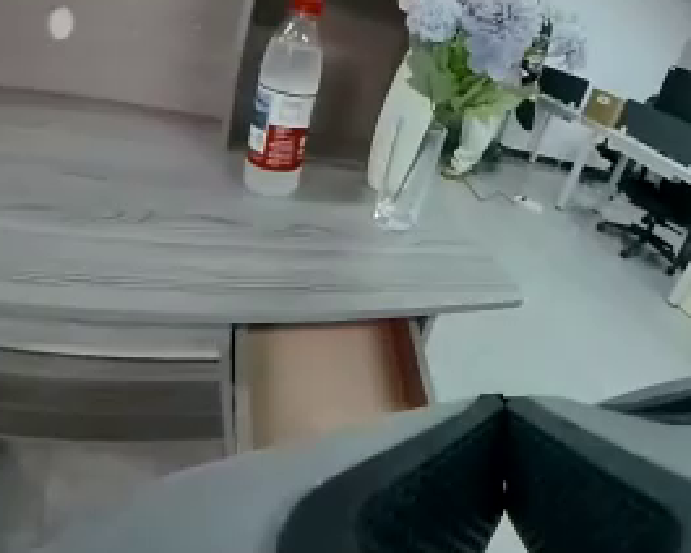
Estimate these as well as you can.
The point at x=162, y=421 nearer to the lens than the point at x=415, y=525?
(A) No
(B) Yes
A
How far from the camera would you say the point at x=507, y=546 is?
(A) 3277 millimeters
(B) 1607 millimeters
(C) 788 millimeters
C
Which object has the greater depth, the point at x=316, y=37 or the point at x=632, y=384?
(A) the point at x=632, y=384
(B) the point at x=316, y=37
A
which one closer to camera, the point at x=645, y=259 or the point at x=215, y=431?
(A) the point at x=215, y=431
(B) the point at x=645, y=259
A
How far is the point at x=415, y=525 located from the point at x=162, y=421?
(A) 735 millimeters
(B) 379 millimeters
A
